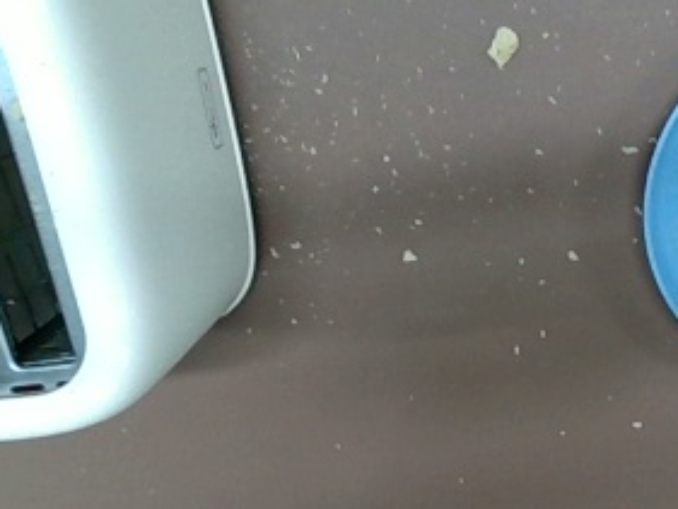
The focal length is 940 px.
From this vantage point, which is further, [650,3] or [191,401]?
[191,401]

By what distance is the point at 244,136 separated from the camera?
51.1 cm

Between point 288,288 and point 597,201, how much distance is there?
0.578 ft

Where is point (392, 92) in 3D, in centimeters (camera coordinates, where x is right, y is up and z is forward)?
(2.8, 8.3, 49.0)

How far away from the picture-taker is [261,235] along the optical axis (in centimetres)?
52.5

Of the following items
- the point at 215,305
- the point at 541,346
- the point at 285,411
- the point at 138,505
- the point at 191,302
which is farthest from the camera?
the point at 138,505

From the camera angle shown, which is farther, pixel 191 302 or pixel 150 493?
pixel 150 493

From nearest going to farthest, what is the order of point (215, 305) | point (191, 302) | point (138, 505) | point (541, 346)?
point (191, 302) → point (215, 305) → point (541, 346) → point (138, 505)

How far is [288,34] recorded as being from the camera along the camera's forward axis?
19.35 inches

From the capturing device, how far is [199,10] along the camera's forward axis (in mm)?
468

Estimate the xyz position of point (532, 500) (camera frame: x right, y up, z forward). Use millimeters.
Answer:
(115, -148, 544)

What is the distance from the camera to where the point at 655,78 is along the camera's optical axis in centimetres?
46.2

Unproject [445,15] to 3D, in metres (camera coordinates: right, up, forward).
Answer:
(0.054, 0.119, 0.474)

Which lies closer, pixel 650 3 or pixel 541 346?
pixel 650 3

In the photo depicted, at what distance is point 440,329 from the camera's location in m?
0.52

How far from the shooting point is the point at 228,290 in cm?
48.4

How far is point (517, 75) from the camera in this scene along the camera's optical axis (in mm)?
475

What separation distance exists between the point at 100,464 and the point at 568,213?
0.32 m

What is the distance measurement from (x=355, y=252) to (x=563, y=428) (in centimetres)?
15.7

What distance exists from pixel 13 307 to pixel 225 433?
19.3cm

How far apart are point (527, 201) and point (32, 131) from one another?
246mm

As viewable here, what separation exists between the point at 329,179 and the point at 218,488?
0.20 meters

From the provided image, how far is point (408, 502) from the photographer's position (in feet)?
1.83
